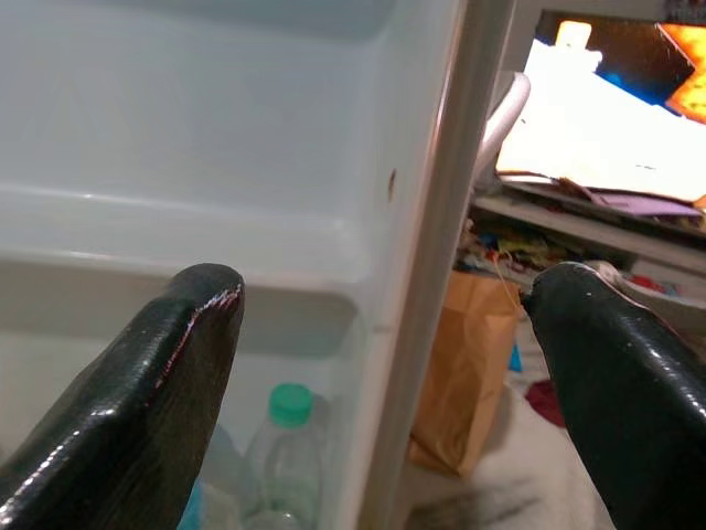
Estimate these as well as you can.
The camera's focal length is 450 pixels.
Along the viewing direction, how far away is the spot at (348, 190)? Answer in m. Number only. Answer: 0.254
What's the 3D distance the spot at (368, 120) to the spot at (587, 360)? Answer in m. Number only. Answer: 0.185
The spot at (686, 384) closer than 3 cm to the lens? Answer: No.
